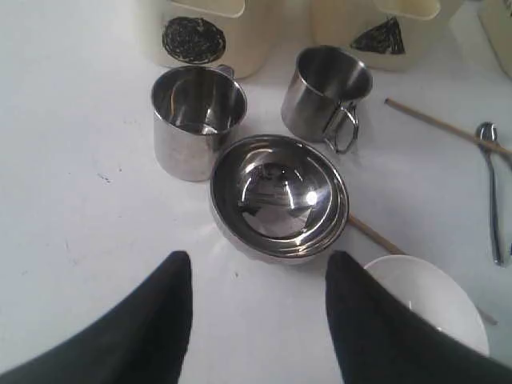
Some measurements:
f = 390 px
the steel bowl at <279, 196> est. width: 4.5 inches
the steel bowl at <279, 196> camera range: 13.7 inches
